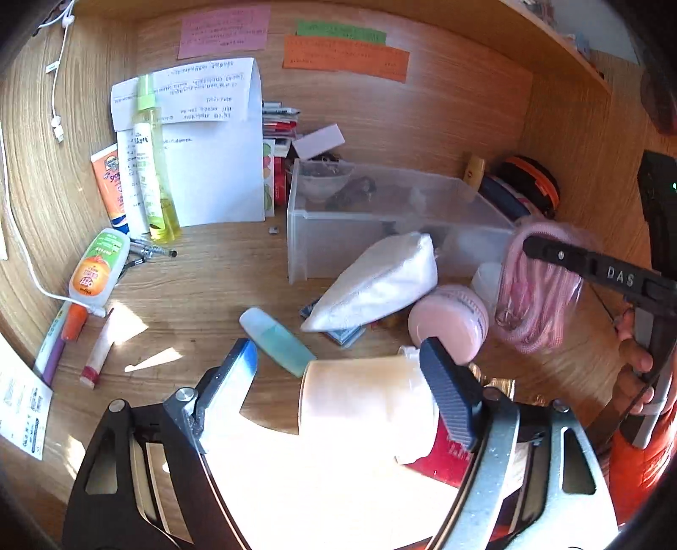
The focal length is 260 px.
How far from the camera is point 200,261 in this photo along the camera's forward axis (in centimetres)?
26.1

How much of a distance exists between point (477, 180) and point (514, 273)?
33.9 cm

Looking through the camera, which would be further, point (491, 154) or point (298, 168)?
point (491, 154)

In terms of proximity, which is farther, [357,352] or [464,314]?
[357,352]

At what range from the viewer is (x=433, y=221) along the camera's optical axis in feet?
0.736

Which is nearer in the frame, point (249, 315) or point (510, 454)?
point (510, 454)

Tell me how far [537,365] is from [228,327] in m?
0.293

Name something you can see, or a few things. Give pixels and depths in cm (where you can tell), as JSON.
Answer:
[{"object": "pink jar", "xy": [449, 322], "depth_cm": 16.4}, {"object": "bin", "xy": [296, 237], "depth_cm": 21.8}, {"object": "white pouch", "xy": [381, 284], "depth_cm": 16.0}, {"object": "orange-label bottle", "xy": [100, 271]}, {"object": "blue-green tube", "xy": [279, 341], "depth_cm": 18.5}, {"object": "yellow spray bottle", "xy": [155, 161], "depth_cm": 21.7}]

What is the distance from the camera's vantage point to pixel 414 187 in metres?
0.361

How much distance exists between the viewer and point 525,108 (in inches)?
15.11

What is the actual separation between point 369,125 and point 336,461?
1.521 ft

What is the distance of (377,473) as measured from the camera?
125 mm

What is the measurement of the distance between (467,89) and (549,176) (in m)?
0.231

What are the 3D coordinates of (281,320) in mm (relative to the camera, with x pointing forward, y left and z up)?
(215, 49, -40)

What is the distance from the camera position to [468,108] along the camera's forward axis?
0.391 meters

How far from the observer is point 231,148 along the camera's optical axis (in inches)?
10.47

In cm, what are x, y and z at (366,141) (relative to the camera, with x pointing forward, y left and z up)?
(41.7, -4.9, 23.4)

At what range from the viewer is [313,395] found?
11.2 cm
